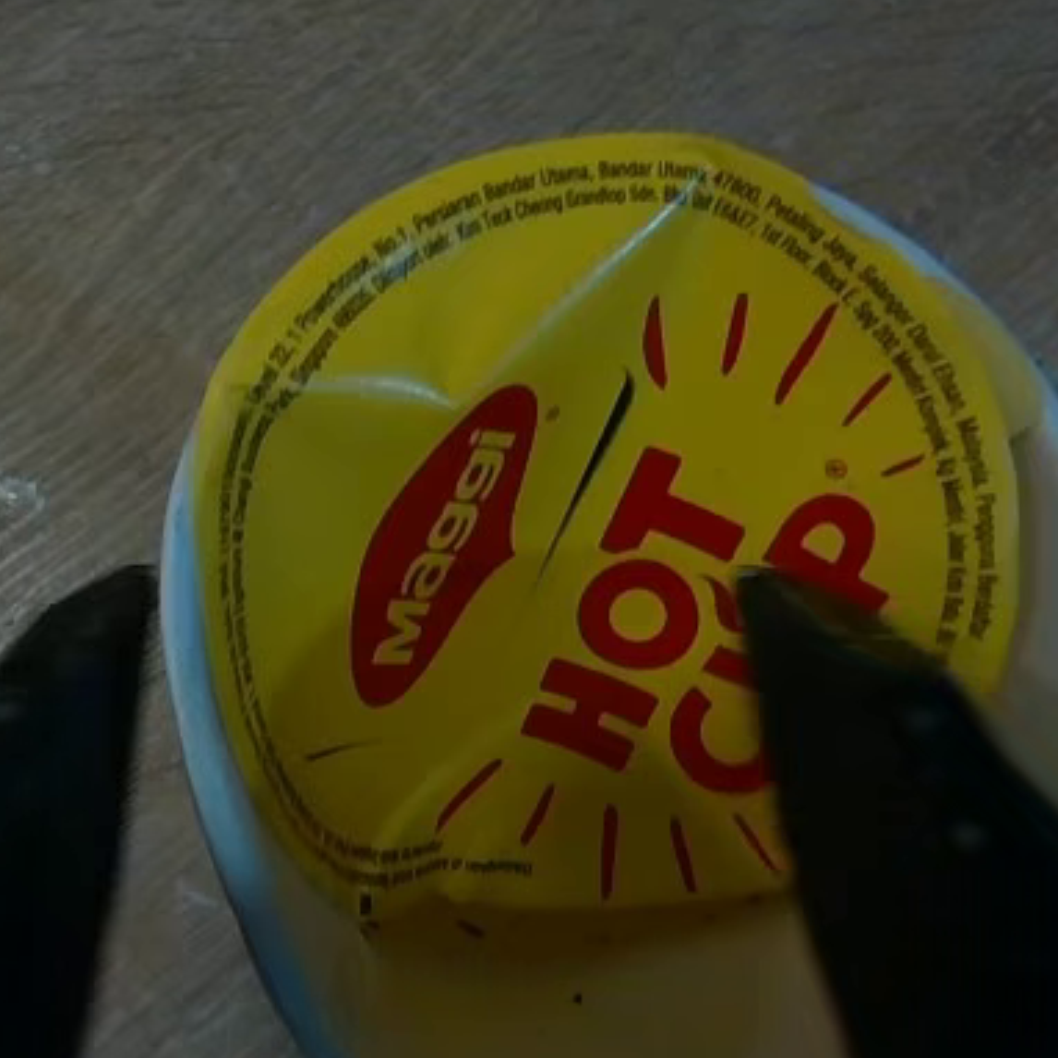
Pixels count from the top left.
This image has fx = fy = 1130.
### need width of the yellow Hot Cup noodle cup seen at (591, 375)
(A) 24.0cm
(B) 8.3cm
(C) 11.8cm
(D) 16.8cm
B

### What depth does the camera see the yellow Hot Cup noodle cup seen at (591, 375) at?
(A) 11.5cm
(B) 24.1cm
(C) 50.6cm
A

